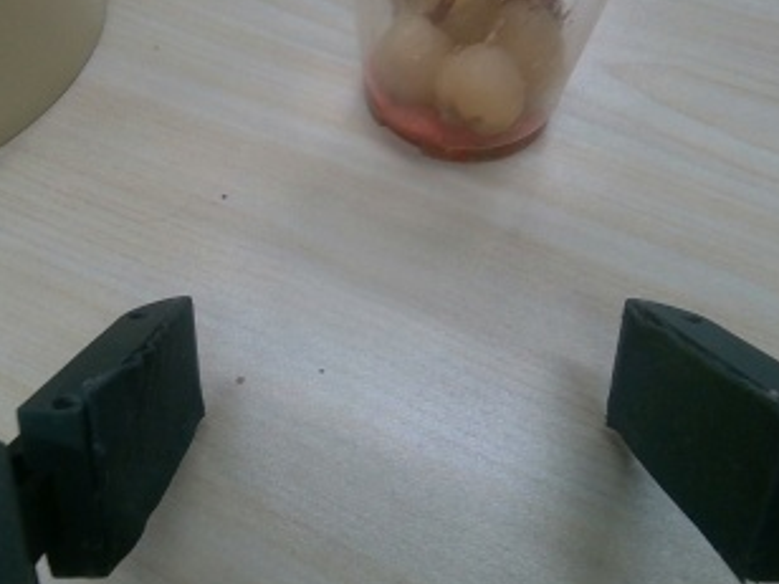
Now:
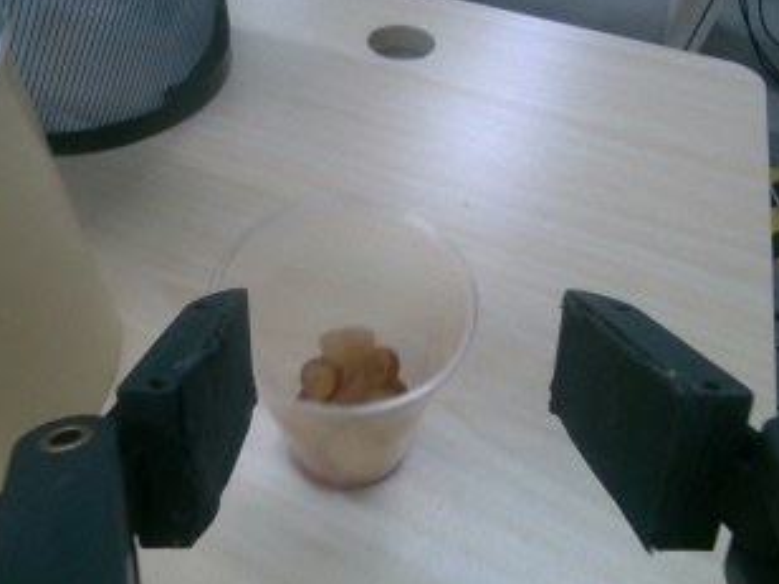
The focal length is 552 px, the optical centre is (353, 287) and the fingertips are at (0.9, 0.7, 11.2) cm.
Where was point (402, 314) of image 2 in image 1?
out of view
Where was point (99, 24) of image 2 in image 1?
out of view
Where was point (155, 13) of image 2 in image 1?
out of view
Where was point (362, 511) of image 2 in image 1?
[490, 193]
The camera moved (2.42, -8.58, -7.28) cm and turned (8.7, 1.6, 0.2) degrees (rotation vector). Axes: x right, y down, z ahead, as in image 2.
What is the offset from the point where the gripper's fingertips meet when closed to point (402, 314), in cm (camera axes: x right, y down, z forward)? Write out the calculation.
Match in image 1: out of view, so can't triangulate
Depth by eye ≈ 19.7 cm
Right of the camera = (x − centre x) × depth / focal length = (402 − 353) × 19.7 / 552 = 1.7 cm
Down from the camera = (y − centre y) × depth / focal length = (314 − 287) × 19.7 / 552 = 1.0 cm
Offset = (right, down, depth) − fingertips = (1.7, 1.0, 19.7) − (0.9, 0.7, 11.2) = (0.8, 0.3, 8.5) cm
Between the fingers? no
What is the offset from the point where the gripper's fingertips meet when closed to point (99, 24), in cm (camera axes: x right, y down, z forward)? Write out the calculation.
Match in image 1: out of view, so can't triangulate
Depth by eye ≈ 26.4 cm
Right of the camera ≈ -12.2 cm
Down from the camera ≈ -12.8 cm
Offset = (right, down, depth) − fingertips = (-12.2, -12.8, 26.4) − (0.9, 0.7, 11.2) = (-13.1, -13.5, 15.2) cm
Between the fingers? no
